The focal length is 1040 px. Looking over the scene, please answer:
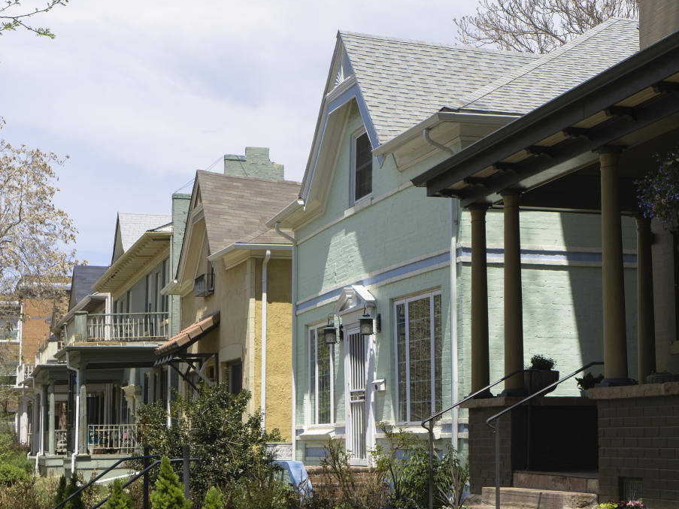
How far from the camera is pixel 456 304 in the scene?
46.5 feet

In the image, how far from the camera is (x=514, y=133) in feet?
35.3

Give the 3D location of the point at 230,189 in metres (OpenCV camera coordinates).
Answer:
(-2.79, -1.68, 26.83)

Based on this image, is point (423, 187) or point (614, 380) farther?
point (423, 187)

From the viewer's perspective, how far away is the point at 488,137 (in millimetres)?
11184

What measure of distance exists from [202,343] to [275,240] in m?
5.05

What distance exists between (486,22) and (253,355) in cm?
1324

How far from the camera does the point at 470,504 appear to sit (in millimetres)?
11464

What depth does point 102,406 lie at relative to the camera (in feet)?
152

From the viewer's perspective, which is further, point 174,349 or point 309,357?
point 174,349

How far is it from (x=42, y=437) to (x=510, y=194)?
28.7m

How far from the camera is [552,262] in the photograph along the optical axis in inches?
575

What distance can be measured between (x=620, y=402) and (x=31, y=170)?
30.3 m

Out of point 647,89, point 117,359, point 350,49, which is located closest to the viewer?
point 647,89

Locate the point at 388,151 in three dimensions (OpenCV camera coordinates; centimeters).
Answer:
(73, -153, 1548)

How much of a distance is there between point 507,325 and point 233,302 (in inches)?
499

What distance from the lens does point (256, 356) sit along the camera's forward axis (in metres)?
21.9

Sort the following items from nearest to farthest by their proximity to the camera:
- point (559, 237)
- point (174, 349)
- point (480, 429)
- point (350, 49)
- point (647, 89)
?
1. point (647, 89)
2. point (480, 429)
3. point (559, 237)
4. point (350, 49)
5. point (174, 349)

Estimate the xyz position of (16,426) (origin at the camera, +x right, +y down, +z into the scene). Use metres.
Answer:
(-20.64, 11.04, 67.45)

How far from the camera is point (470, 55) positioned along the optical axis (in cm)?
1856

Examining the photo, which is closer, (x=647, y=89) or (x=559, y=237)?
(x=647, y=89)

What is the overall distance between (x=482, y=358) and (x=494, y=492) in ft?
5.50

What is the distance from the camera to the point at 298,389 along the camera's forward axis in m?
20.6
